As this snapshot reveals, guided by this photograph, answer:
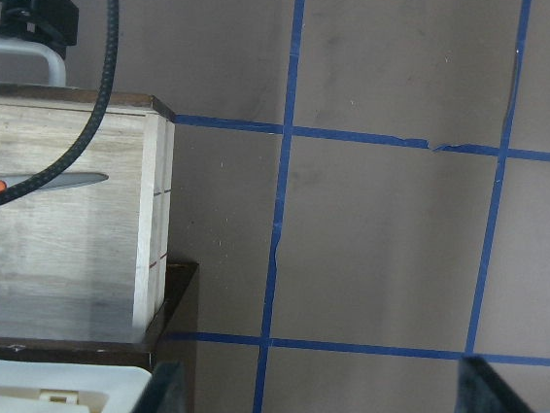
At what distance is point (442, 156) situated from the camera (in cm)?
48.5

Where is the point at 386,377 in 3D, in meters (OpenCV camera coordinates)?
(0.129, 0.198, 0.521)

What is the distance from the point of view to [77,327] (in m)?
0.369

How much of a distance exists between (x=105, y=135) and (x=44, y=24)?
8.9 cm

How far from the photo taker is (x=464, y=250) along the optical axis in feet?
1.645

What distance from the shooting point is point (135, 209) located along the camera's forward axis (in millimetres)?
368

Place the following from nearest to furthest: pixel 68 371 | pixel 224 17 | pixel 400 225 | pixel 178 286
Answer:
1. pixel 68 371
2. pixel 178 286
3. pixel 224 17
4. pixel 400 225

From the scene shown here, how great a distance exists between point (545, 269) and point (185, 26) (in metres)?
0.476

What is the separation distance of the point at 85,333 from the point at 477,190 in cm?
41.4

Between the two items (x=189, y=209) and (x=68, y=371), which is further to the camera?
(x=189, y=209)

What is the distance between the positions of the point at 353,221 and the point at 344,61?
0.169m

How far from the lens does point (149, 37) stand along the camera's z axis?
46.0 cm

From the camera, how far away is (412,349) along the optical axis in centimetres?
51.7

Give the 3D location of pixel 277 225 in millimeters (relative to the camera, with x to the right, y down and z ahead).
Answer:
(3, 21, 492)

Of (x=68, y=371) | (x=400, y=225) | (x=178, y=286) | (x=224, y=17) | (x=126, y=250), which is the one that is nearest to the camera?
(x=68, y=371)

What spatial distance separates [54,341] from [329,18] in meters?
0.382

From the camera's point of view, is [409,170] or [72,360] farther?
[409,170]

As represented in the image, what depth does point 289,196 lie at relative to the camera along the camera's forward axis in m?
0.487

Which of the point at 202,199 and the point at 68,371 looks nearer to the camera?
the point at 68,371

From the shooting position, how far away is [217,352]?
51.1cm

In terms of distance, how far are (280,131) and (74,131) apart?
20.2 centimetres

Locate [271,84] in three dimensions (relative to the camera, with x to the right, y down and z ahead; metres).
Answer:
(-0.003, -0.128, 0.470)

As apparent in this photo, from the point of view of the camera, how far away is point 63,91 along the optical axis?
0.337m
